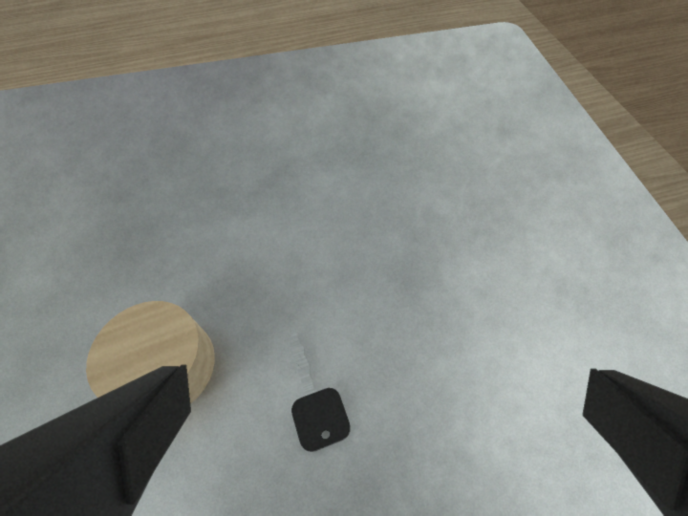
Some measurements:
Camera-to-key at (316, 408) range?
7.5 inches
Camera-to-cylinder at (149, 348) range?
7.3 inches
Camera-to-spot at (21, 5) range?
15.9 inches
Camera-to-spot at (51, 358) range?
8.3 inches
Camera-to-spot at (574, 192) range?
10.3 inches
